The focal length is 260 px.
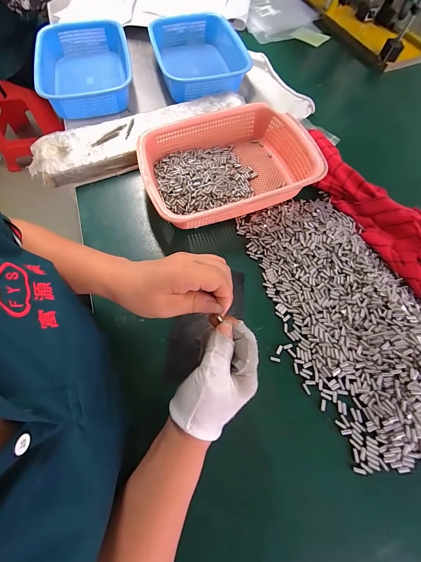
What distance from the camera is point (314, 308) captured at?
0.429 metres

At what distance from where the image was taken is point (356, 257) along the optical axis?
1.476ft

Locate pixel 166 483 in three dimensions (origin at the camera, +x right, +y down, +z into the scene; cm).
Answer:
(-4.4, 17.8, 27.2)

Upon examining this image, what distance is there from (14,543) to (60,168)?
46.9 centimetres

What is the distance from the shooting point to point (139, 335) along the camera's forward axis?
1.287ft

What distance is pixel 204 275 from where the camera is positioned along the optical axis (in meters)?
0.261

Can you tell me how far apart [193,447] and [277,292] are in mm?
241

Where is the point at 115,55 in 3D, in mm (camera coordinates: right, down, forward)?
(-257, -611, 592)

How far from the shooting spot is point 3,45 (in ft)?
2.458

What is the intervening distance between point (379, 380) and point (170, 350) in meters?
0.276

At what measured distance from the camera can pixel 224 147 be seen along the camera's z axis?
1.697 ft

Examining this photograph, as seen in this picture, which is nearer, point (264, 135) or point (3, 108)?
point (264, 135)

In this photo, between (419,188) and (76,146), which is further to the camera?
(419,188)

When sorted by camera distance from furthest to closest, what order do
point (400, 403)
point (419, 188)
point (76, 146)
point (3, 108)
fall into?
point (3, 108)
point (419, 188)
point (76, 146)
point (400, 403)

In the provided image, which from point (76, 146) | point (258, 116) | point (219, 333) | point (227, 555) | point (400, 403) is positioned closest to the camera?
point (219, 333)

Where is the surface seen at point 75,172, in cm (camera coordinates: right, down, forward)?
(-25.5, -20.6, 43.6)

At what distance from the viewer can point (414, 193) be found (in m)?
0.640

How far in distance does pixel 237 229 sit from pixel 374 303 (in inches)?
8.89

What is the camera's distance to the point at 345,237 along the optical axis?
45.9 centimetres

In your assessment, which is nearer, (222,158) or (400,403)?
(400,403)

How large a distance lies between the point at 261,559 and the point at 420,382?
272 millimetres

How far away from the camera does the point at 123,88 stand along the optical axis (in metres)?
0.470

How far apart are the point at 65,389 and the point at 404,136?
30.36 inches
